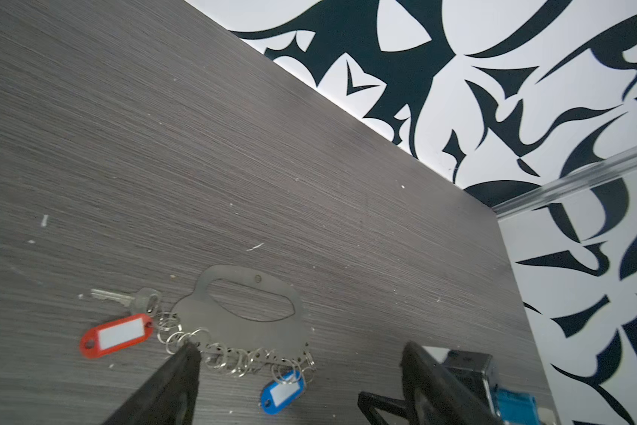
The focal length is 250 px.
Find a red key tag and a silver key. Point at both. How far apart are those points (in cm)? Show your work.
Red key tag: pixel (123, 333), depth: about 20.7 cm
Silver key: pixel (143, 302), depth: about 22.4 cm
Gap across the image: about 2.0 cm
Depth gap = 22.4 - 20.7 = 1.7 cm
Distance = sqrt(gap across the image^2 + depth gap^2) = sqrt(2.0^2 + 1.7^2) = 2.6 cm
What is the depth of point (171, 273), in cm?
24.5
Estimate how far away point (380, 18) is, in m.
0.422
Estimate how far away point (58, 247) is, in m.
0.210
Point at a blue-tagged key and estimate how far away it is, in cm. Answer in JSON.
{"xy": [278, 394], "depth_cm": 24.9}
